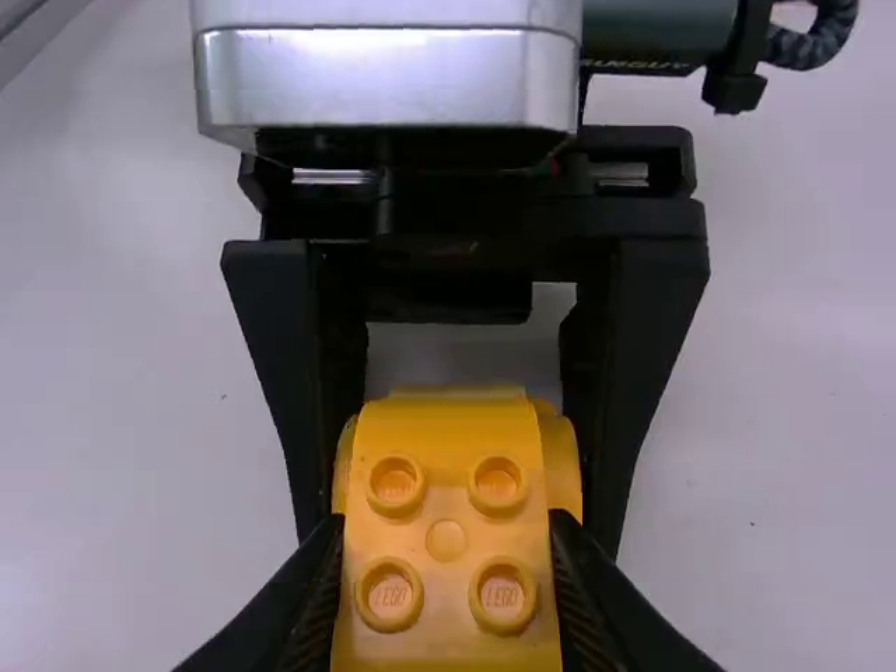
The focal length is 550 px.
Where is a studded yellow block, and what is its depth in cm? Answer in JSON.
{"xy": [445, 490], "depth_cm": 9.0}
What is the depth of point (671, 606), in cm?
12.9
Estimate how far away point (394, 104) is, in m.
0.06
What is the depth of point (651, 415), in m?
0.11
